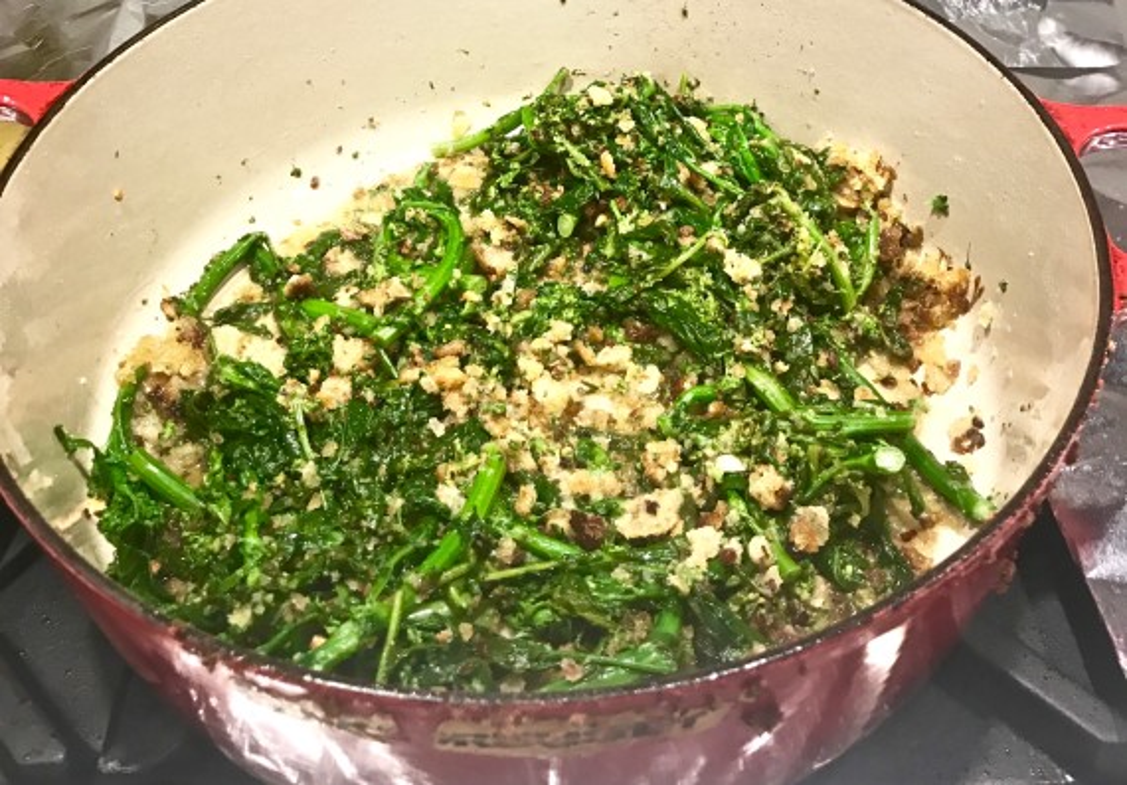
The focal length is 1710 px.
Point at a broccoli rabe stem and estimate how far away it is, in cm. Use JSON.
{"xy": [410, 582], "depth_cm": 43.6}
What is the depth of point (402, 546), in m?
0.450
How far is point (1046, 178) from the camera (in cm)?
47.1
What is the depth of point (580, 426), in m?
0.483
